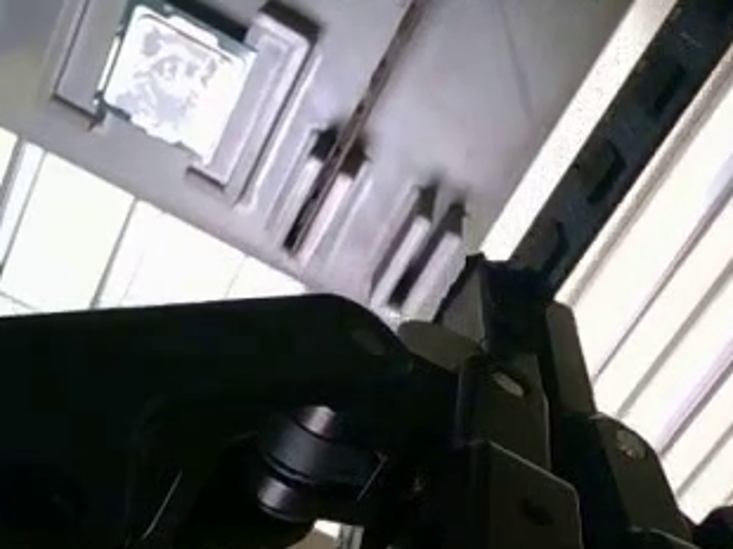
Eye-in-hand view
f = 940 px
depth of the point at x=27, y=379 (m)	0.08
depth of the point at x=433, y=112 (m)	0.29
depth of the point at x=717, y=517 (m)	0.11
depth of the point at x=516, y=36 (m)	0.28
